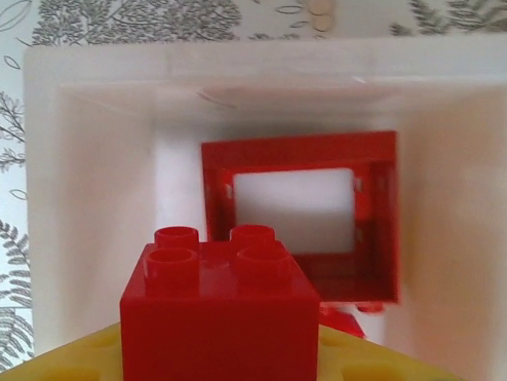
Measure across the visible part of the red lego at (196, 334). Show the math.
Real size: about 3.0 cm
Opposite edges: (121, 334), (317, 334)
Size in the image = 317 - 121 = 196 px
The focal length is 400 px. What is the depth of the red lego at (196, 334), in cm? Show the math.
Distance = focal length * real size / size in the image = 400 * 3.0 / 196 = 6.1 cm
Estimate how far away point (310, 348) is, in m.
0.06
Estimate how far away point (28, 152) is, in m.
0.10
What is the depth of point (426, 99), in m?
0.10
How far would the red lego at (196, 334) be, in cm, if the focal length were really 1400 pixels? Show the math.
Distance = focal length * real size / size in the image = 1400 * 3.0 / 196 = 21.4 cm
